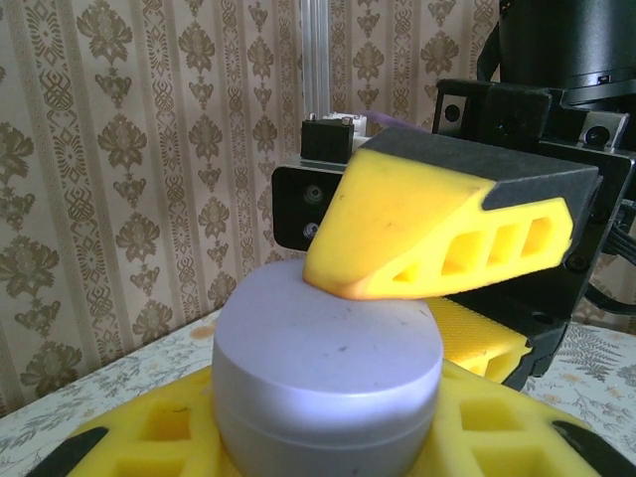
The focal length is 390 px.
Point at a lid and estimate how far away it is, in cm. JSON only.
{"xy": [316, 368], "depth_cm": 5.4}
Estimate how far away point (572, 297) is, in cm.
12.2
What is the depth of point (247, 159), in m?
0.717
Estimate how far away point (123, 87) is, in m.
0.512
